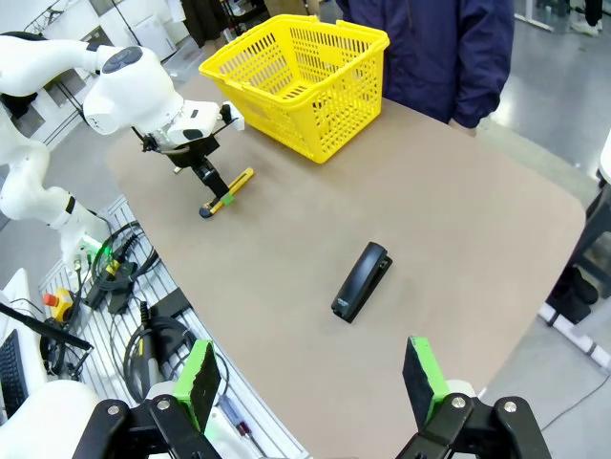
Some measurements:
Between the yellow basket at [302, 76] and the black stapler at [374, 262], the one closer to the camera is the black stapler.
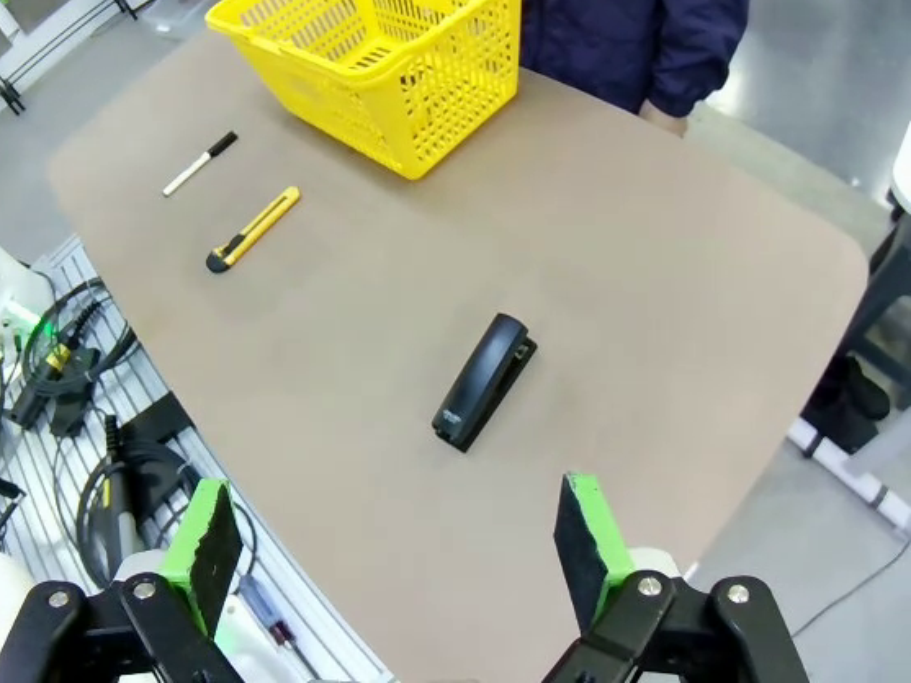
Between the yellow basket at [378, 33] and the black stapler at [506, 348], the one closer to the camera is the black stapler.
